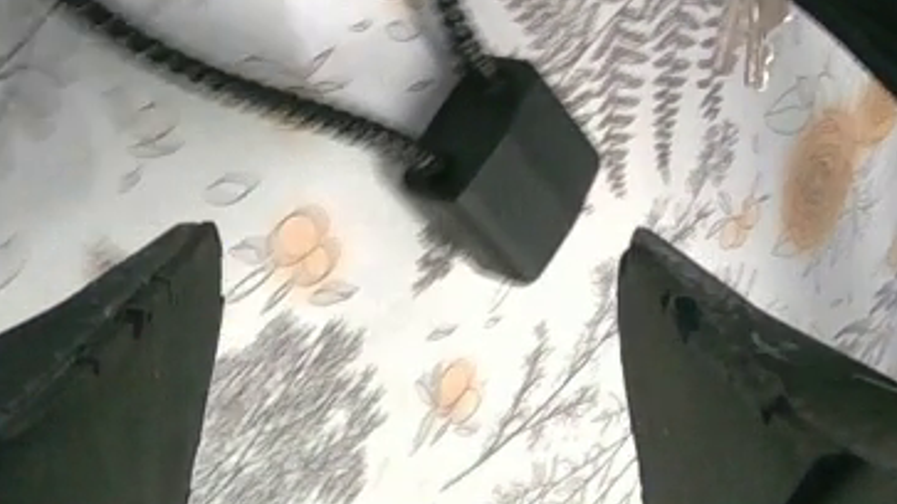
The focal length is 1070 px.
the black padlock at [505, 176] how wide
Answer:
3.5 centimeters
